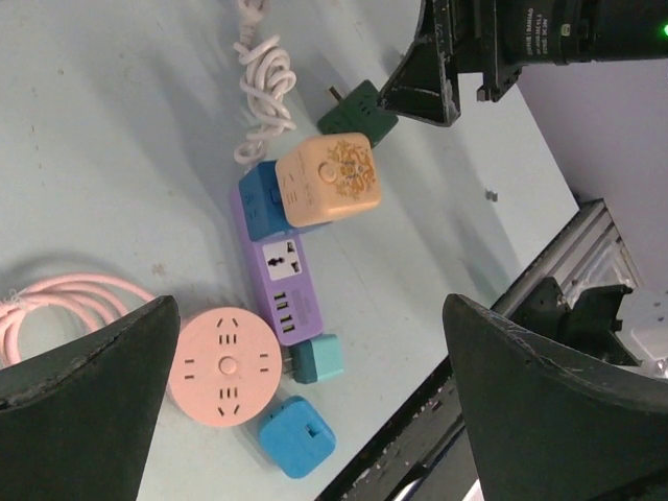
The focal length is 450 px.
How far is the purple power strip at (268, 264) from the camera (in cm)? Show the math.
True size ≈ 5.4 cm
Opposite edges: (249, 270), (304, 255)
Size in pixels = √((304 − 249)² + (270 − 255)²) = 57 px
Distance from the camera = focal length × true size ÷ size in pixels = 450 × 5.4 ÷ 57 = 42.6 cm
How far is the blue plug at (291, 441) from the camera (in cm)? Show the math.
True size ≈ 5.6 cm
Opposite edges: (272, 458), (321, 417)
Size in pixels = √((321 − 272)² + (458 − 417)²) = 64 px
Distance from the camera = focal length × true size ÷ size in pixels = 450 × 5.6 ÷ 64 = 39.4 cm
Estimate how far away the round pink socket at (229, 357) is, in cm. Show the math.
True size ≈ 9.9 cm
Opposite edges: (212, 425), (242, 308)
Size in pixels = √((242 − 212)² + (425 − 308)²) = 121 px
Distance from the camera = focal length × true size ÷ size in pixels = 450 × 9.9 ÷ 121 = 36.8 cm
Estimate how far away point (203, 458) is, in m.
0.391
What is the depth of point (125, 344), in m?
0.107
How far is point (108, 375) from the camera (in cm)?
9.8
